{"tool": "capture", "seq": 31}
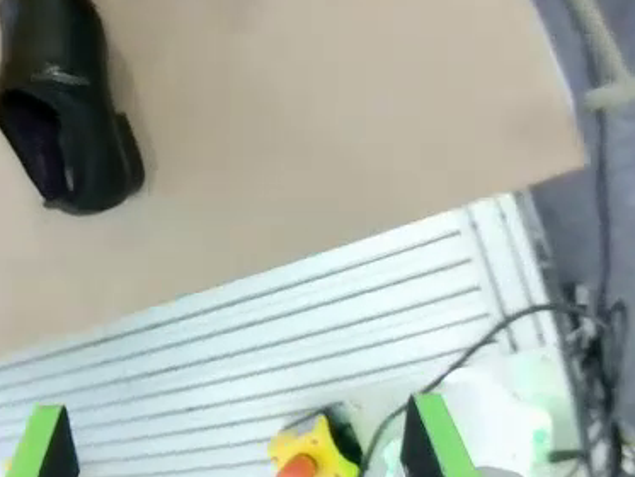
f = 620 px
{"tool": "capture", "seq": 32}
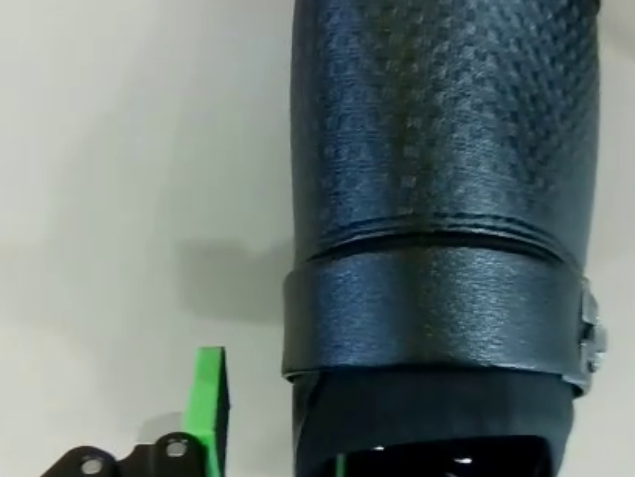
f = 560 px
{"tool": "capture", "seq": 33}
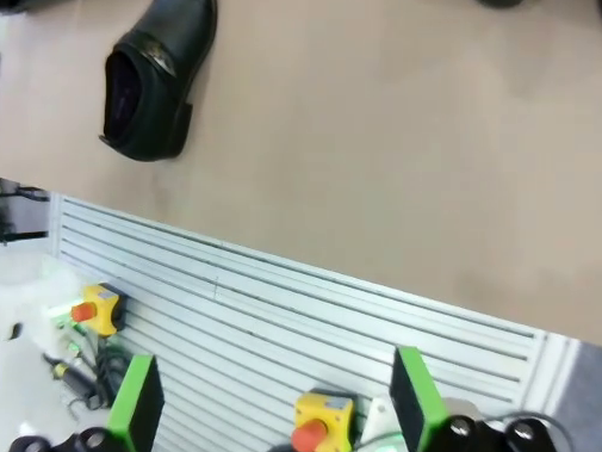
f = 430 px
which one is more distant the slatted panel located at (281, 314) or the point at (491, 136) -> The slatted panel located at (281, 314)
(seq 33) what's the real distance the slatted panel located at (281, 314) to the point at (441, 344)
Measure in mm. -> 236mm
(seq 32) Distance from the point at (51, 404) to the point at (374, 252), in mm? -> 189mm
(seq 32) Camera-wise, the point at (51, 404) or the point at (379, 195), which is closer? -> The point at (379, 195)
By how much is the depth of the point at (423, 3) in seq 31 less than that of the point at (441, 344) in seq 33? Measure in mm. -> 86mm
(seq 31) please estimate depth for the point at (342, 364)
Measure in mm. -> 684mm
